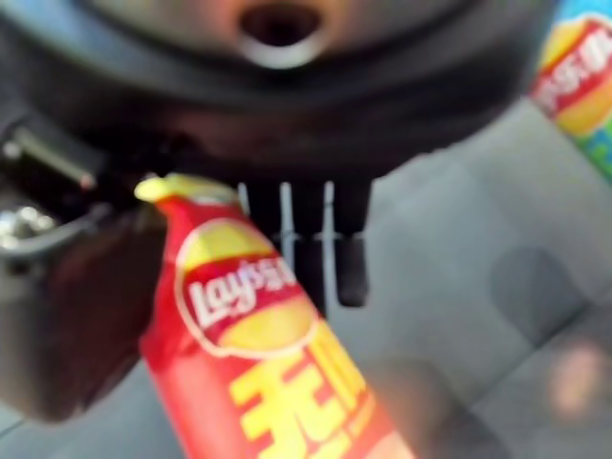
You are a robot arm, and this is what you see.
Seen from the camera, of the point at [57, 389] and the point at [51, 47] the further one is the point at [57, 389].
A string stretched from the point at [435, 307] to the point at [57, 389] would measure 26 centimeters.
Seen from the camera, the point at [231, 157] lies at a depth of 6 centimeters.
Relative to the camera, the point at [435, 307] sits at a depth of 25 centimeters.
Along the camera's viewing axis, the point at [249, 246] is 8 centimeters out.
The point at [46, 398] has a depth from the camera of 6 centimeters.
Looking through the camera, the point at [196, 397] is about 7 centimeters away.
